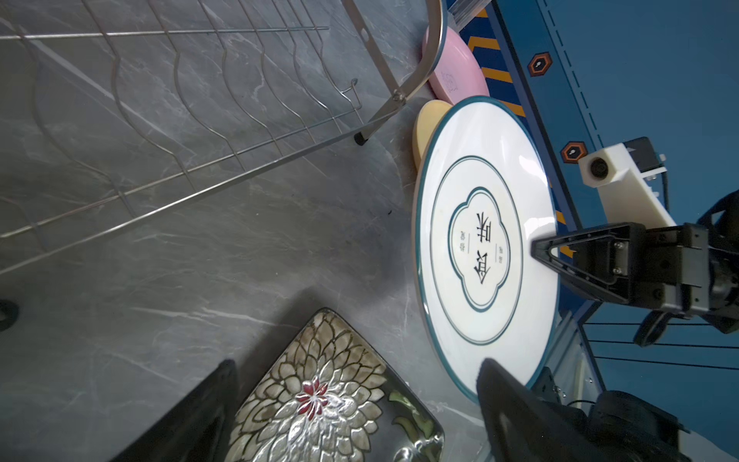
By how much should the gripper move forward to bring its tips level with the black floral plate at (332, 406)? ~7.5 cm.
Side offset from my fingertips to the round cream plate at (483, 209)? 9.6 cm right.
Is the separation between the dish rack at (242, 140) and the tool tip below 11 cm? No.
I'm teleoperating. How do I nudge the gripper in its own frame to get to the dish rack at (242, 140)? 10.5 cm left, then 4.7 cm up, then 18.7 cm forward.
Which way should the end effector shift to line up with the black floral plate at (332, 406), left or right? Left.
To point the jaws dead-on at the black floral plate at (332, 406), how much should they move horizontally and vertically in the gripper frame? 2.3 cm left, then 14.5 cm down.
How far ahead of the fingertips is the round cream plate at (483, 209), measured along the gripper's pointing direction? ~11.8 cm.
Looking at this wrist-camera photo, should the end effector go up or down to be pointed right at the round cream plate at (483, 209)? Up.
